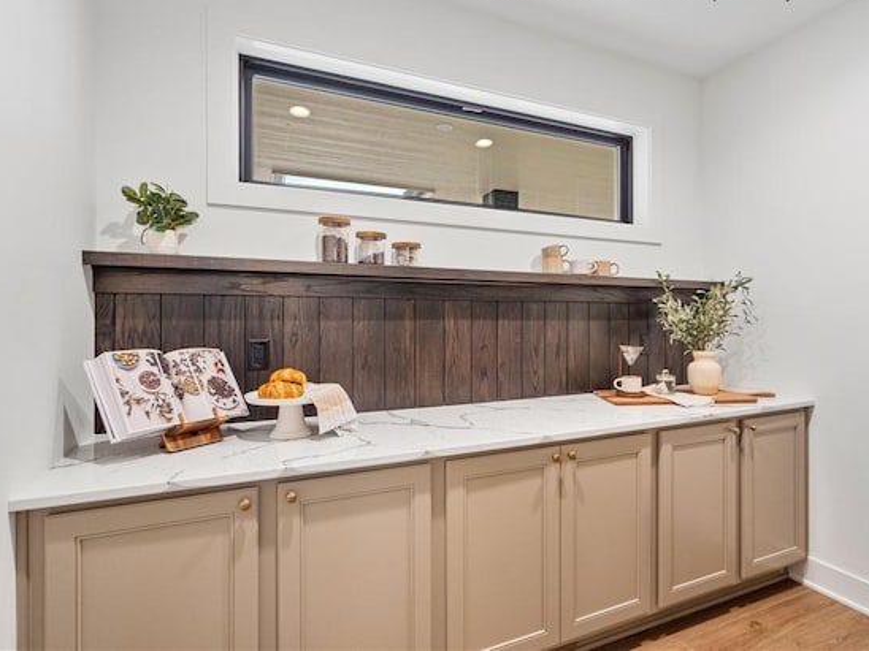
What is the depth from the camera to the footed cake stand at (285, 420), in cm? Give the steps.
Opposite edges: (246, 401), (311, 401)
Real size parallel to the image plane ~ 20.1 cm
Size in the image = 311 - 246 = 65 px
Focal length ~ 480 px
Distance from the camera = focal length * real size / size in the image = 480 * 20.1 / 65 = 148.4 cm
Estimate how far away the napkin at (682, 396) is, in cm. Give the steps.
Opposite edges: (643, 389), (714, 404)
Real size parallel to the image plane ~ 32.1 cm
Size in the image = sqrt((714 - 643)**2 + (404 - 389)**2) = 73 px
Distance from the camera = focal length * real size / size in the image = 480 * 32.1 / 73 = 211.1 cm
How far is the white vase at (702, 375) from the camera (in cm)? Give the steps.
Opposite edges: (704, 350), (704, 395)
Real size parallel to the image plane ~ 21.2 cm
Size in the image = 395 - 350 = 45 px
Distance from the camera = focal length * real size / size in the image = 480 * 21.2 / 45 = 226.1 cm
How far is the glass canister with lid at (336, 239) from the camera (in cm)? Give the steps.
Opposite edges: (333, 215), (333, 263)
Real size parallel to the image plane ~ 17.7 cm
Size in the image = 263 - 215 = 48 px
Distance from the camera = focal length * real size / size in the image = 480 * 17.7 / 48 = 177.0 cm
